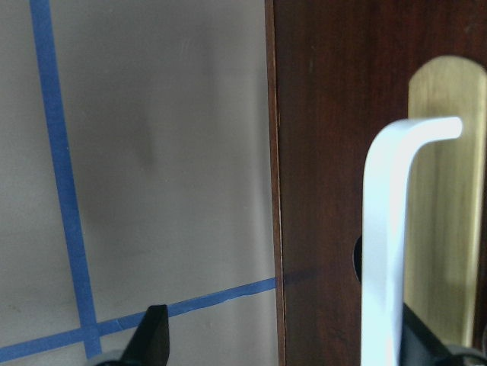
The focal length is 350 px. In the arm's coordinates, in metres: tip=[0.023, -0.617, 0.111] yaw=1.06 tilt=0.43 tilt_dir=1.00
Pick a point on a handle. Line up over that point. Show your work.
Handle: pixel (393, 150)
Spot straight below the gripper: (199, 243)
Offset right in the image ≈ 0.024 m
Offset up in the image ≈ 0.073 m
Image right, in the arm's axes = (cos(yaw), sin(yaw)) = (cos(1.06), sin(1.06)) = (0.489, 0.872)
Image up, in the arm's axes = (-sin(yaw), cos(yaw)) = (-0.872, 0.489)
Move = offset right × image right + offset up × image up = 0.024 × (0.489, 0.872) + 0.073 × (-0.872, 0.489) = (-0.052, 0.057) m
New position = tip + move = (0.023, -0.617) + (-0.052, 0.057) = (-0.029, -0.560) m
Distance to move = √((-0.052)² + 0.057²) = 0.077 m
Lined up already (within 0.02 m)? 0.077 ≥ 0.02, so no
